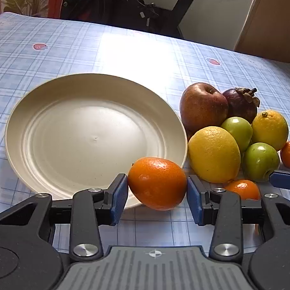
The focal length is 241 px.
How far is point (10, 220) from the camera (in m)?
0.07
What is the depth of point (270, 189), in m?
0.28
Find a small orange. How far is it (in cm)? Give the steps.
Position in the image: (157, 183)
Opposite edges: (157, 157), (157, 210)
Span in the image = 210 - 157 = 53 px
Real span: about 3.4 cm
Distance = focal length * real span / span in the image = 241 * 3.4 / 53 = 15.5 cm
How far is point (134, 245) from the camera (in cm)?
19.6
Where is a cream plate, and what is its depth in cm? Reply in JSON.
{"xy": [58, 111], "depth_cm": 27.9}
